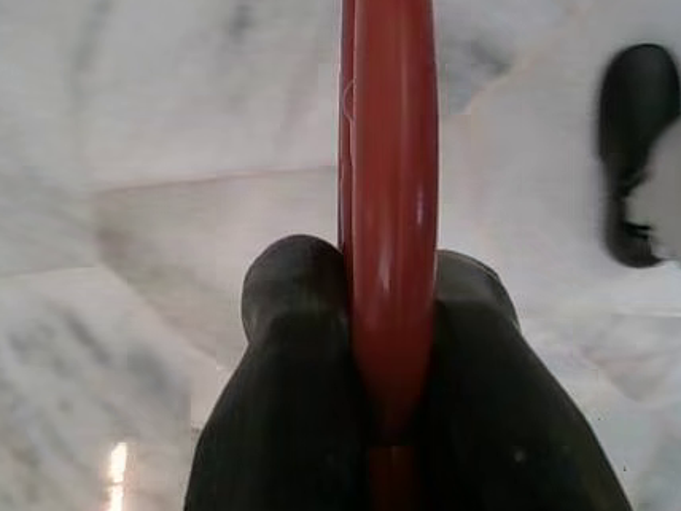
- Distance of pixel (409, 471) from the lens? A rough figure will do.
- 6 centimetres or so.
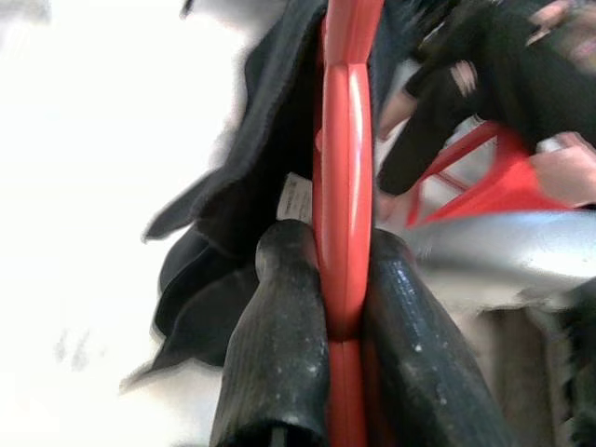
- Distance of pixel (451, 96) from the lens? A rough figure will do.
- 101 centimetres or so.
